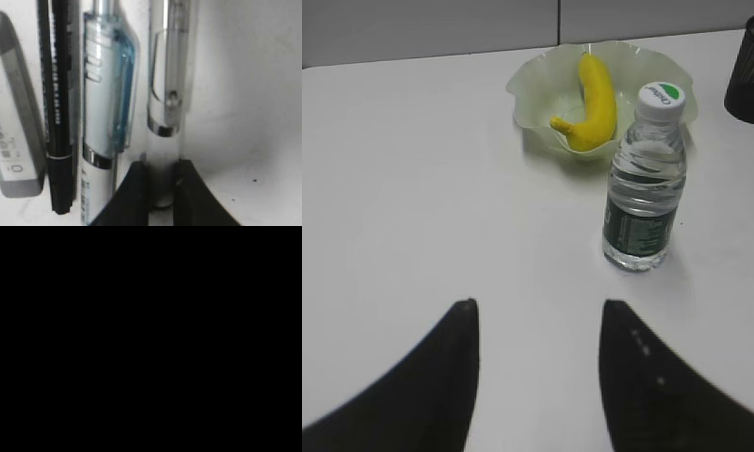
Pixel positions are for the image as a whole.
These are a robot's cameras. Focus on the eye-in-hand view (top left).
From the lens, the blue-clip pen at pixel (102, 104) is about 10.4 centimetres away.
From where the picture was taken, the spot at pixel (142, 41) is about 10.1 centimetres away.
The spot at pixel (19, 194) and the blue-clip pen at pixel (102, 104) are 4.9 centimetres apart.
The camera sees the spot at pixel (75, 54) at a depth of 10.4 centimetres.
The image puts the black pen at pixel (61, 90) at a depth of 10.3 centimetres.
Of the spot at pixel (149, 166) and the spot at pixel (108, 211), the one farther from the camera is the spot at pixel (149, 166).
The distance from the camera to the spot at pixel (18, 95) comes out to 10.5 centimetres.
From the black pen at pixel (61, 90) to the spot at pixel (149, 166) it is 3.8 centimetres.
